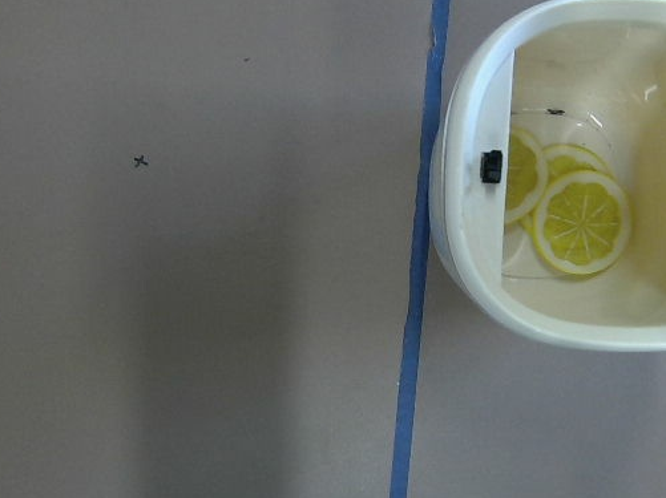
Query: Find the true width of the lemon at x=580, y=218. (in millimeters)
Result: 57 millimeters
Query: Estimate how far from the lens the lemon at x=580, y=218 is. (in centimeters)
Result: 35.7 centimeters
